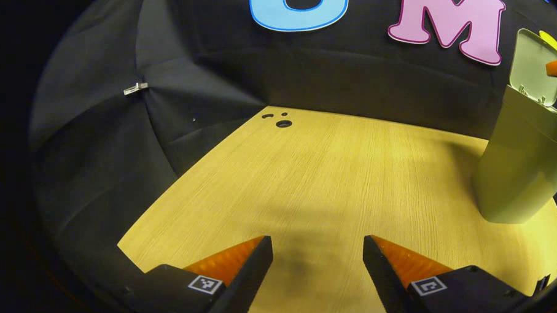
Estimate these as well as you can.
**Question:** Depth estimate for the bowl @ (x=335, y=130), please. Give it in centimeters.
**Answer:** Bowl not visible.

